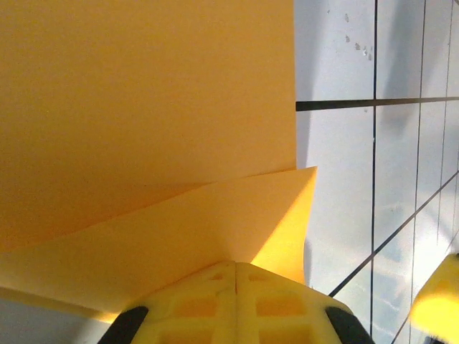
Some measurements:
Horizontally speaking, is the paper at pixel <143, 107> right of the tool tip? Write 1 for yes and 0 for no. 0
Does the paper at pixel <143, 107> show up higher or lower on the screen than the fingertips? higher
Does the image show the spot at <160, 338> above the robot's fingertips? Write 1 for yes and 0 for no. 0
